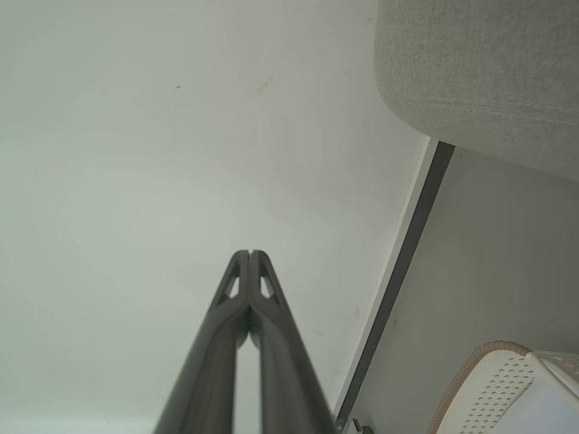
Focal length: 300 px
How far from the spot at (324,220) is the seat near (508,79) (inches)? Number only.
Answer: 20.6
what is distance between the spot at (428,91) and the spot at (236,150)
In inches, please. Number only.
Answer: 15.9
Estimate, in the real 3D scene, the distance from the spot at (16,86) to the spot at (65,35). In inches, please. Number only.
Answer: 5.3
